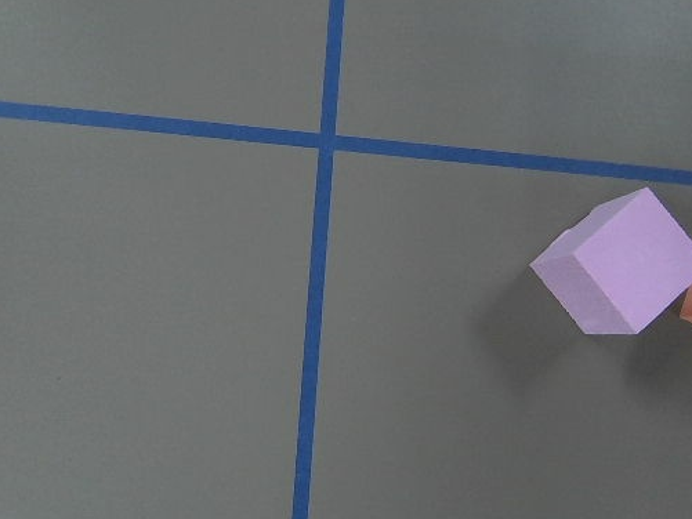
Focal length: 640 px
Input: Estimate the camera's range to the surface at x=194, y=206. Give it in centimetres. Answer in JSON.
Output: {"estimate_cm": 40.6}
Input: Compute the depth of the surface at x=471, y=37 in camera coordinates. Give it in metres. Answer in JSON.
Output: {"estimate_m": 0.438}
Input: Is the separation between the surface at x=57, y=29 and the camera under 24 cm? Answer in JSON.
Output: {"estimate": false}
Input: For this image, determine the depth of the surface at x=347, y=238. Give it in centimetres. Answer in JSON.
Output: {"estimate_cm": 41.7}
